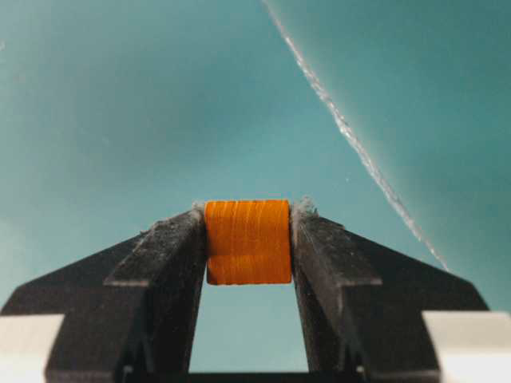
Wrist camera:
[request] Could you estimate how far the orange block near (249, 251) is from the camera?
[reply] 13.7 centimeters or so.
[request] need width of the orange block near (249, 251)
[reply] Something like 2.2 centimeters.
